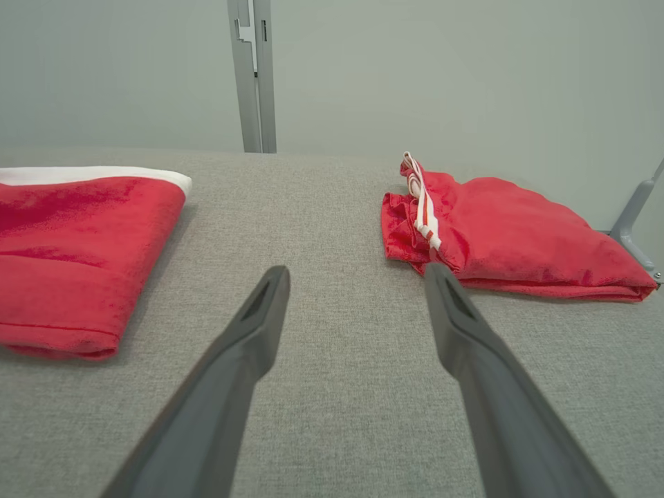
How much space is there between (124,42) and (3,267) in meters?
0.63

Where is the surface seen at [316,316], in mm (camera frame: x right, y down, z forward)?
(-10, 45, 228)

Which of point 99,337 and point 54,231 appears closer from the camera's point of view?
point 99,337

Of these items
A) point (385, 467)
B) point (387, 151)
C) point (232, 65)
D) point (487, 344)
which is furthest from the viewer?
point (387, 151)

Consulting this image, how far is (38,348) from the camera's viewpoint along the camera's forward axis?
19.0cm

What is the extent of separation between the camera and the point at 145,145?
0.75 meters

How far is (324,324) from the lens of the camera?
223 mm

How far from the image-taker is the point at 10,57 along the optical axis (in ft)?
2.10

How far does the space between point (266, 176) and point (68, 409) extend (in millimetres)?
275

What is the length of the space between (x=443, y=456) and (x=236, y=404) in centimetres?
14.5

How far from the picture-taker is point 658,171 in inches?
32.53

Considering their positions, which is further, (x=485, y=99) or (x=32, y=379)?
(x=485, y=99)

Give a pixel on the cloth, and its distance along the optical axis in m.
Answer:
[492, 235], 0.250 m

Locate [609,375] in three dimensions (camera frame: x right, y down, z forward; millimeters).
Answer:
(178, 82, 208)

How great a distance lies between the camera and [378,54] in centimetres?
67.1

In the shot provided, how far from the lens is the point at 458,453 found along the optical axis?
0.17 meters

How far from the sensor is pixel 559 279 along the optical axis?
249 millimetres

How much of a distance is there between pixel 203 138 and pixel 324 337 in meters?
0.67
